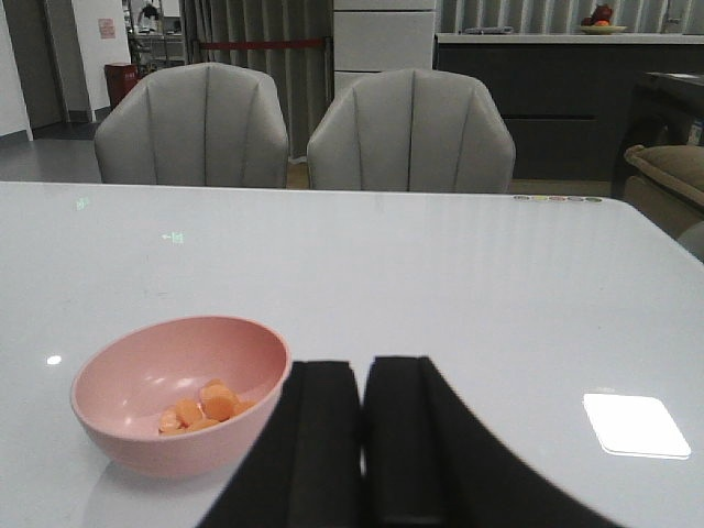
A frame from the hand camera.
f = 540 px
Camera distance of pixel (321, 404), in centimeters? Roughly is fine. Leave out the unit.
10
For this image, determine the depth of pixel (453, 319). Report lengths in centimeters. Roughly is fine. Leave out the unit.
53
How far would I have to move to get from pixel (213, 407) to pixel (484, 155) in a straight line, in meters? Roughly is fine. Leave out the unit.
0.99
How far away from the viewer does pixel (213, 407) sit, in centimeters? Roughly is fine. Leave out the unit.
37
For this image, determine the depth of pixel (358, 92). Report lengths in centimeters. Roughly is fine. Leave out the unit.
131
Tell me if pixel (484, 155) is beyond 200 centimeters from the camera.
no
